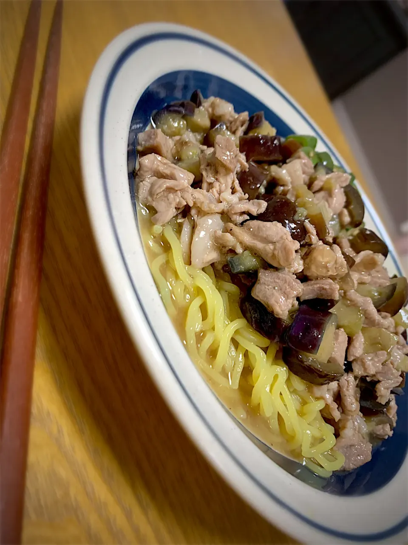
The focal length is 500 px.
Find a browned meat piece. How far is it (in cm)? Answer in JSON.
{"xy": [267, 241], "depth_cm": 23.0}
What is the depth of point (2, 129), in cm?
21.6
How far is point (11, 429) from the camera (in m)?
0.169
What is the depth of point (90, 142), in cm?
18.8
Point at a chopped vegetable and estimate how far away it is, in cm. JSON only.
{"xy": [311, 367], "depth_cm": 22.6}
